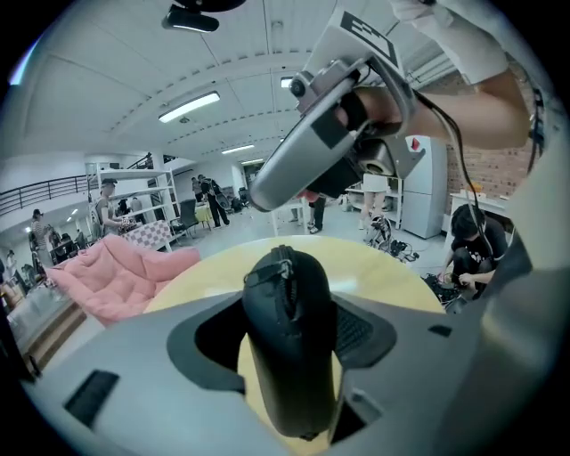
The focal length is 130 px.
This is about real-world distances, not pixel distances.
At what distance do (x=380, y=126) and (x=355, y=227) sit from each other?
2.894 m

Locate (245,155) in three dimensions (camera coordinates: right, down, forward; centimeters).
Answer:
(-149.6, -278.4, 472.7)

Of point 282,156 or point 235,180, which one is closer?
point 282,156

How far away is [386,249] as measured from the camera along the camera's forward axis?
149.6 centimetres

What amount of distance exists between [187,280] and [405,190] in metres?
2.965

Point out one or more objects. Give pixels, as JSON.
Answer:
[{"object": "glasses case", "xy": [287, 366]}, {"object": "pink padded chair", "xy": [117, 277]}]

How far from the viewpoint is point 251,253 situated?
1.402 feet

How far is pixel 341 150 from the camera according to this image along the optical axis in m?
0.071

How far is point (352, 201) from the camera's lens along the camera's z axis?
369.7cm

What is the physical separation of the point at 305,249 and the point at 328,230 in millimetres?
2387

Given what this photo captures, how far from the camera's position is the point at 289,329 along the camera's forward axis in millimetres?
74

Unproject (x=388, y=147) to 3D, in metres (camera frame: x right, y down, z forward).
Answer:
(0.088, -0.067, 0.085)

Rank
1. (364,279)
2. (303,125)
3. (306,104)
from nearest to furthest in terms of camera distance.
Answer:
(303,125) → (306,104) → (364,279)

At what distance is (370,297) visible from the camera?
20.2 centimetres

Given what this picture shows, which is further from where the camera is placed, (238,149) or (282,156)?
(238,149)

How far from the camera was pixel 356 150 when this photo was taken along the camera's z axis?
11.1 centimetres

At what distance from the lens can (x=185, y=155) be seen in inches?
155.63

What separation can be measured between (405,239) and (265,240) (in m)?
2.361
